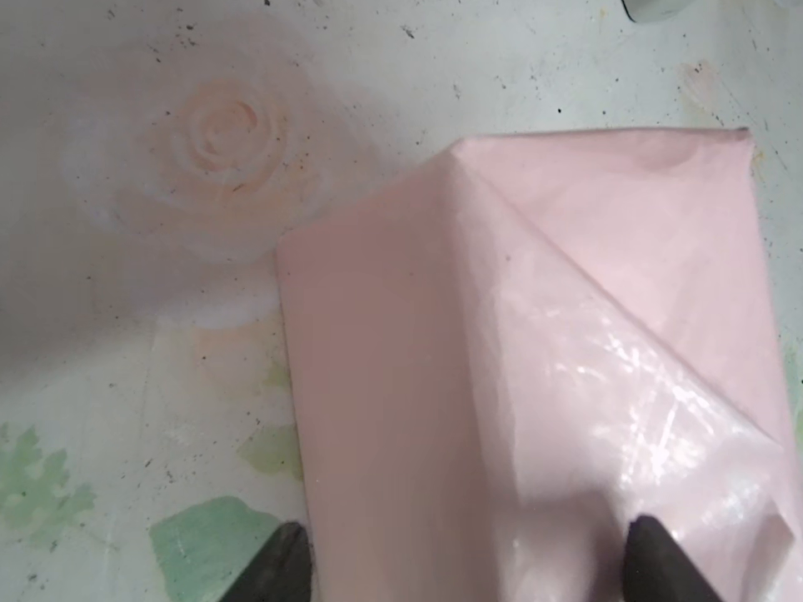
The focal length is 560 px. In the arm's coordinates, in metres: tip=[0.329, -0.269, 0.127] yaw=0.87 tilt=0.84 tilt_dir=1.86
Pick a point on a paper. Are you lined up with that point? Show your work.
Paper: pixel (513, 360)
Spot straight below the gripper: (465, 559)
Error right in the picture ≈ -0.004 m
Error up in the picture ≈ 0.031 m
Picture right, in the arm's axes = (cos(yaw), sin(yaw)) = (cos(0.87), sin(0.87)) = (0.645, 0.764)
Picture up, in the arm's axes = (-sin(yaw), cos(yaw)) = (-0.764, 0.645)
Move = error right * picture right + error up * picture up = -0.004 * (0.645, 0.764) + 0.031 * (-0.764, 0.645) = (-0.026, 0.017) m
Goal = tip + move = (0.329, -0.269) + (-0.026, 0.017) = (0.303, -0.252) m
Distance to move = sqrt((-0.026)^2 + 0.017^2) = 0.031 m
Lined up (within 0.02 m)? 0.031 >= 0.02, so no
